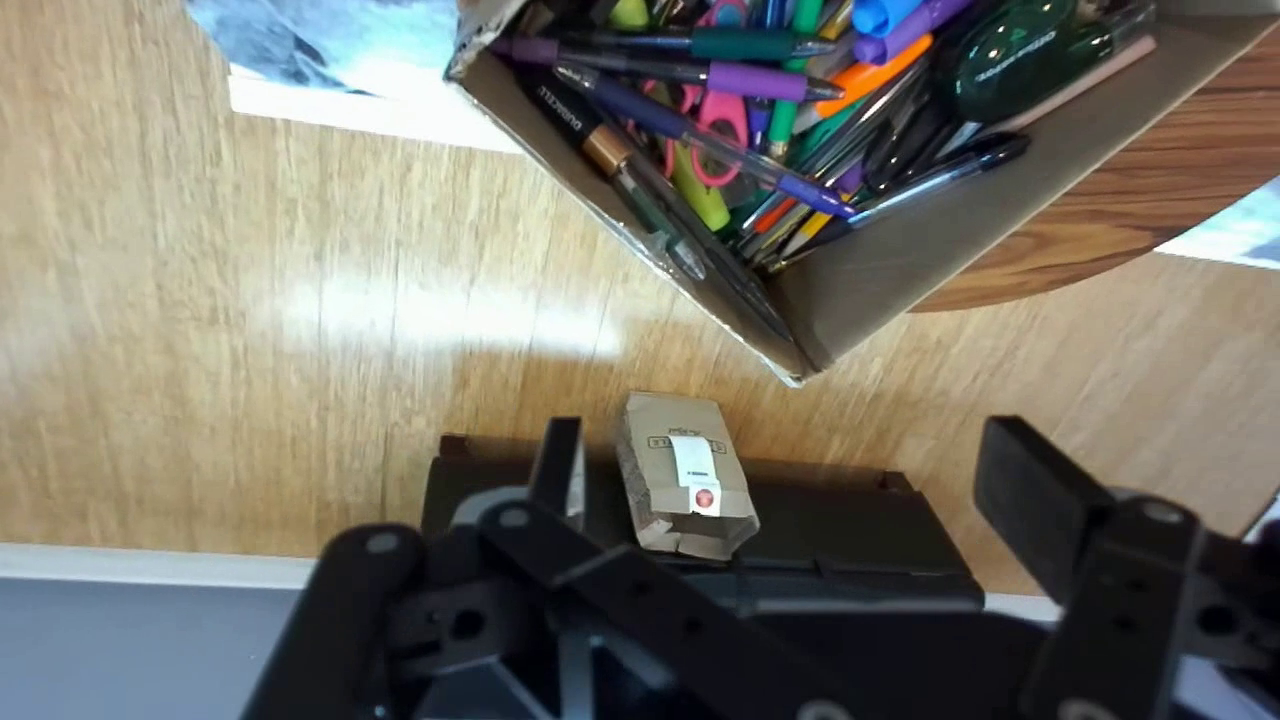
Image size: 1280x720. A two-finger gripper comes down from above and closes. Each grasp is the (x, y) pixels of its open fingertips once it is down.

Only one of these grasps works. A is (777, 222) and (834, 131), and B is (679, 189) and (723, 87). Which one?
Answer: A

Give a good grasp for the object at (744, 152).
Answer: [[756, 199], [793, 136]]

